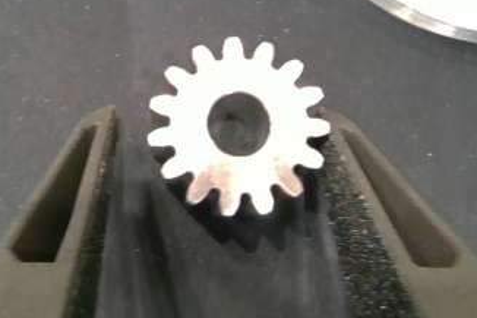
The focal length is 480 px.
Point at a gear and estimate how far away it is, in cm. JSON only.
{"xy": [240, 93], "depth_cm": 11.2}
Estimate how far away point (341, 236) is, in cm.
10.3
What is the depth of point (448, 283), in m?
0.073
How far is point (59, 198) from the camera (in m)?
0.091
